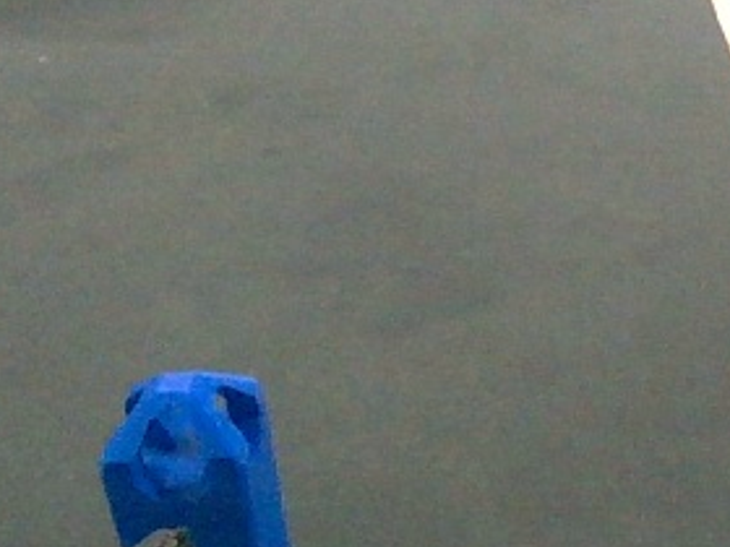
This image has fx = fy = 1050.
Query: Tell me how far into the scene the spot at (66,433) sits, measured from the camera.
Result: The camera is 48.7 cm from the spot at (66,433).
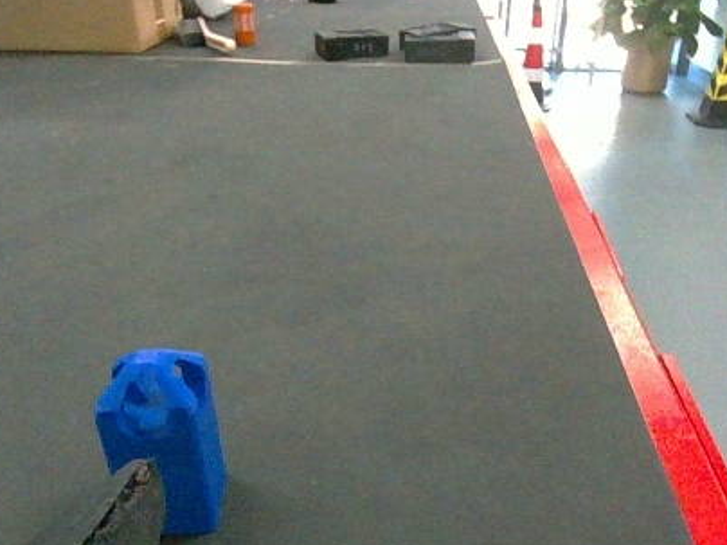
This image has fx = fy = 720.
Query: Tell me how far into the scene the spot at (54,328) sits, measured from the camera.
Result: The camera is 54.1 cm from the spot at (54,328).
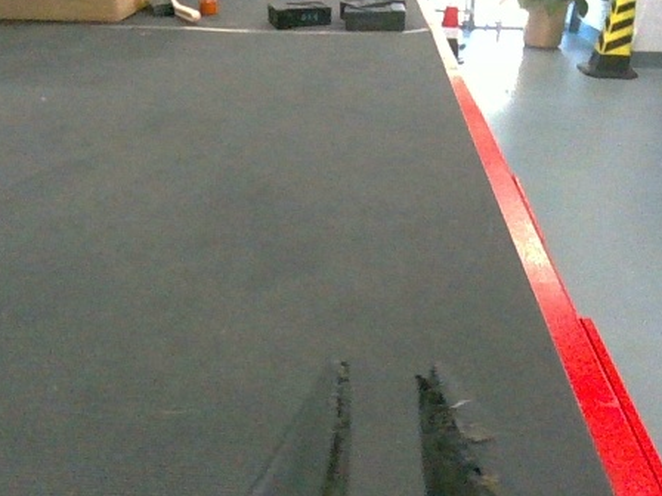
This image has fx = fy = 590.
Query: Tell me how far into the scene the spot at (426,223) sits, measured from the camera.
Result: The camera is 60.8 cm from the spot at (426,223).
